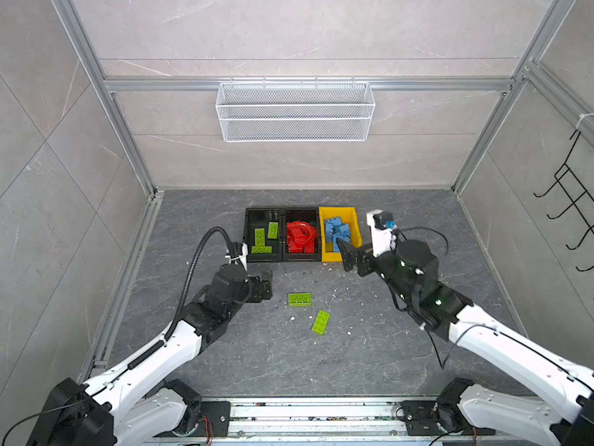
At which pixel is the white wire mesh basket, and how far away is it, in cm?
(330, 117), 101.4 cm
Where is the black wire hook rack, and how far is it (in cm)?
(565, 176), 78.6 cm
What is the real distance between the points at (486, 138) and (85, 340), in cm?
137.7
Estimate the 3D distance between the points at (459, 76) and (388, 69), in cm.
21.2
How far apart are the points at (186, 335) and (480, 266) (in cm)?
91.6
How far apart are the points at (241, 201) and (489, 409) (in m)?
0.92
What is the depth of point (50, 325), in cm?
75.8
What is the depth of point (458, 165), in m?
1.20
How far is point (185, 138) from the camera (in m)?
1.10
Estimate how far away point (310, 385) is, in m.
0.80
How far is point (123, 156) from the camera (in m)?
1.10
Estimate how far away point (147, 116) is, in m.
1.03
